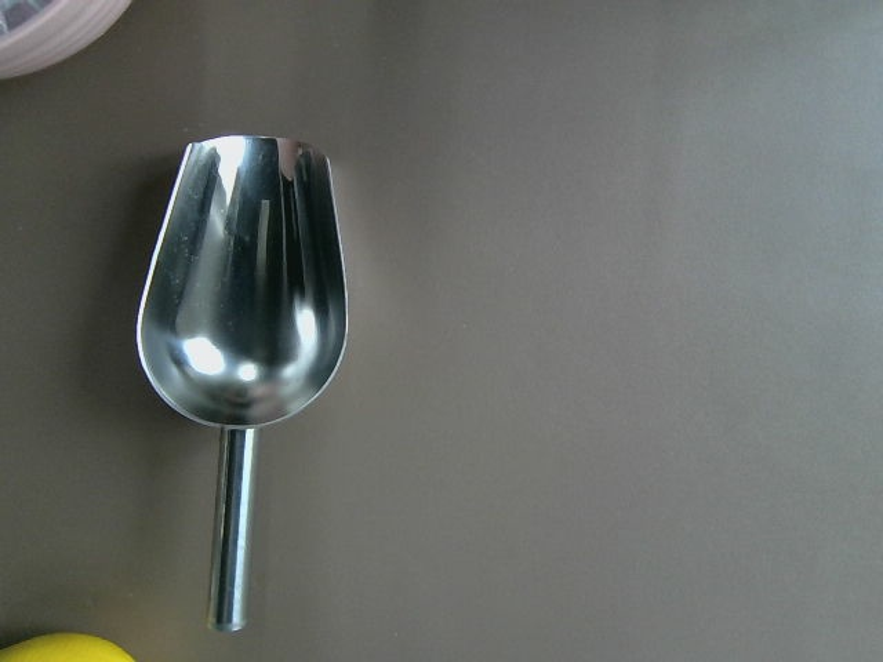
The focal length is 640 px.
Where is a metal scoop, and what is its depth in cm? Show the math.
Pixel: (242, 276)
Endpoints: (138, 354), (311, 401)
Size in the image = sqrt((311 - 138)^2 + (401 - 354)^2) = 179 px
Physical size ≈ 8.2 cm
Depth = focal length * physical size / size in the image = 640 * 8.2 / 179 = 29.3 cm
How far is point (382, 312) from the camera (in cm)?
34.4
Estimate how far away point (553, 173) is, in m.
0.342
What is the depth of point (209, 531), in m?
0.349
